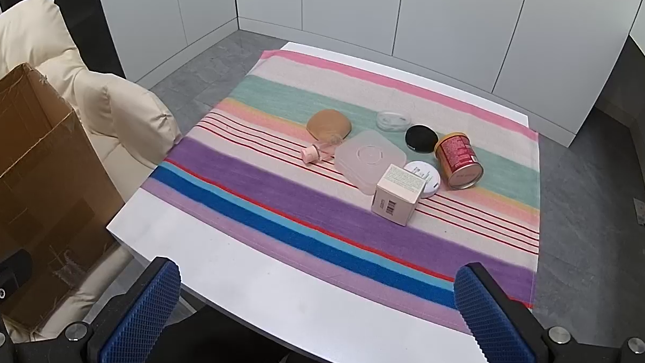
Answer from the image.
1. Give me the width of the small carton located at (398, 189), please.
0.052 m
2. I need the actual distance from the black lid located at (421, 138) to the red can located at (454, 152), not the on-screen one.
0.082 m
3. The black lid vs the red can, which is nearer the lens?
the red can
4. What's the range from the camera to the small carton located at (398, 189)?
0.381 m
